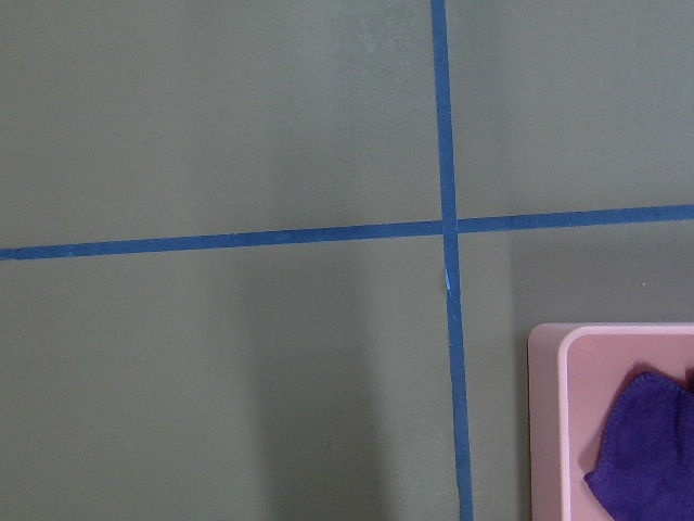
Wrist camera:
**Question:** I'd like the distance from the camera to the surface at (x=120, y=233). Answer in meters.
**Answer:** 0.383 m

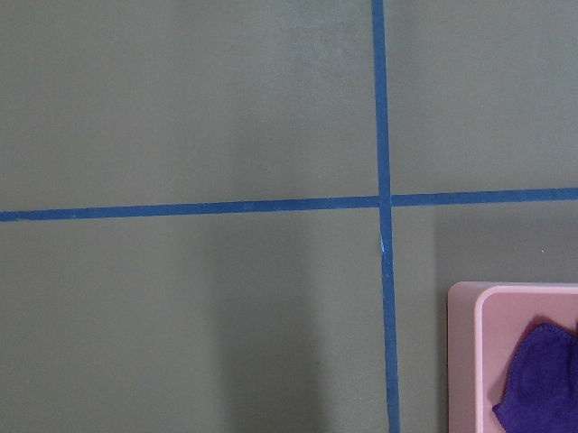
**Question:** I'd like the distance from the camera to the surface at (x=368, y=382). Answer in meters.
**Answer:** 0.360 m

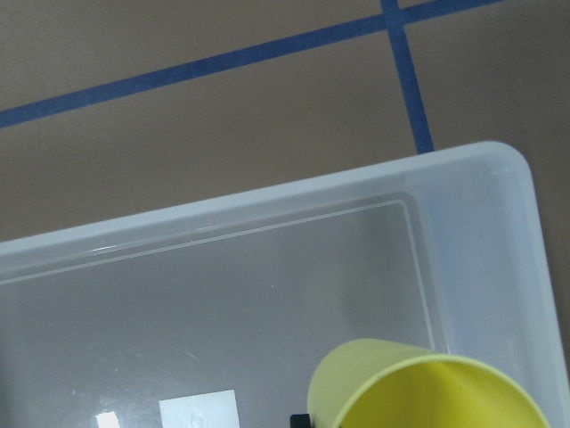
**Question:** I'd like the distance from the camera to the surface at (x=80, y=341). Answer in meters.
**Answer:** 0.246 m

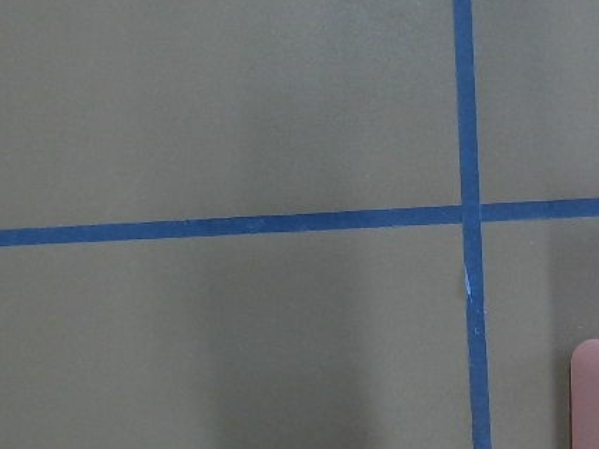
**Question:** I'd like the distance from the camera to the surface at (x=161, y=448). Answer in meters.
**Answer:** 0.375 m

